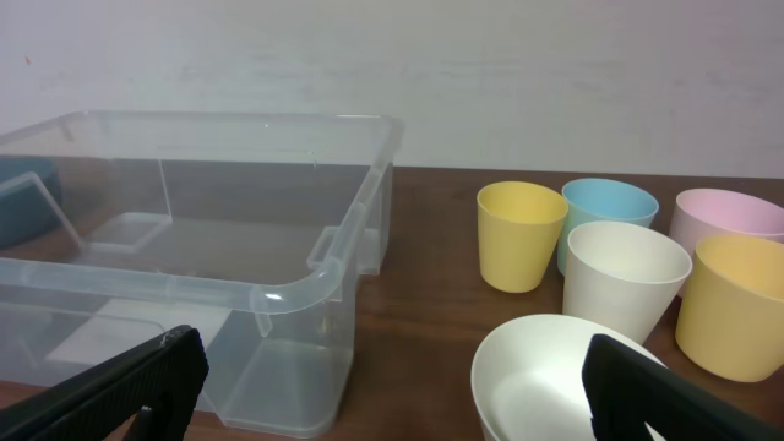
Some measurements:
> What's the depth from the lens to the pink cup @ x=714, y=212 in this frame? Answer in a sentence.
In this image, the depth of the pink cup @ x=714, y=212 is roughly 331 millimeters.
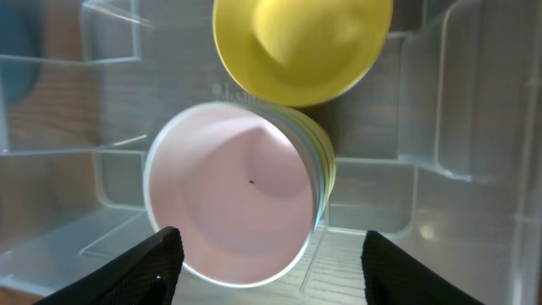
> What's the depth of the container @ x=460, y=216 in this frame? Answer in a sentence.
In this image, the depth of the container @ x=460, y=216 is roughly 227 millimeters.
